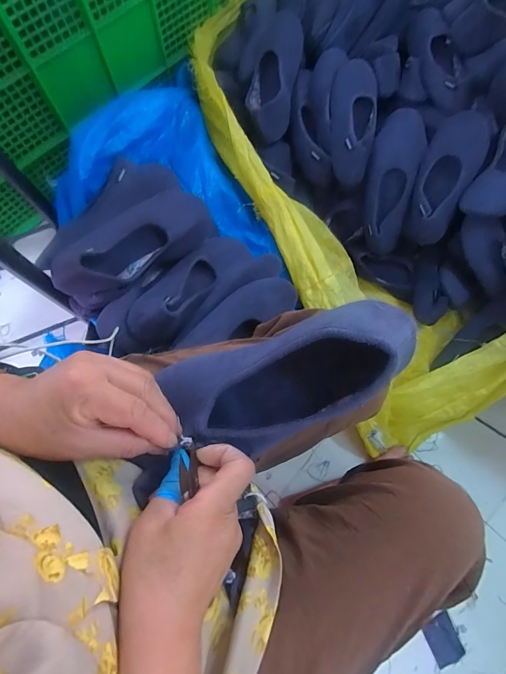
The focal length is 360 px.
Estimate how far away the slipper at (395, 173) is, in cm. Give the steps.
Edges: (414, 109), (371, 252)
True span parallel to the image plane ≈ 31.3 cm
Span in pixels = sqrt((414 - 371)^2 + (252 - 109)^2) = 149 px
Distance = focal length * true span / span in pixels = 360 * 31.3 / 149 = 75.6 cm
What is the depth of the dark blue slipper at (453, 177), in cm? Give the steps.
Edges: (479, 111), (410, 239)
True span parallel to the image plane ≈ 29.8 cm
Span in pixels = sqrt((479 - 410)^2 + (239 - 111)^2) = 145 px
Distance = focal length * true span / span in pixels = 360 * 29.8 / 145 = 74.0 cm
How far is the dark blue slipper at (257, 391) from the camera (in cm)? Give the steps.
Edges: (137, 502), (414, 321)
True span parallel to the image plane ≈ 26.1 cm
Span in pixels = sqrt((414 - 137)^2 + (502 - 321)^2) = 331 px
Distance = focal length * true span / span in pixels = 360 * 26.1 / 331 = 28.4 cm
